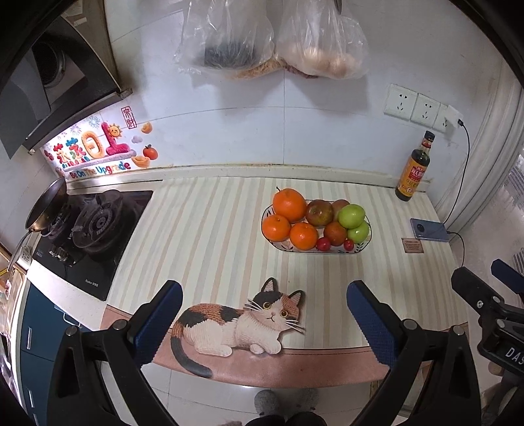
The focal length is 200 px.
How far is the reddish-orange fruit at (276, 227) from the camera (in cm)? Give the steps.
True span: about 6.4 cm
Endpoints: (261, 227), (290, 227)
Apparent span = 290 - 261 = 29 px
Distance from the camera = focal length * true span / apparent span = 200 * 6.4 / 29 = 44.1 cm
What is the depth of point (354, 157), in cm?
54.2
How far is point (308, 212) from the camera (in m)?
0.447
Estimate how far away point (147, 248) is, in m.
0.486
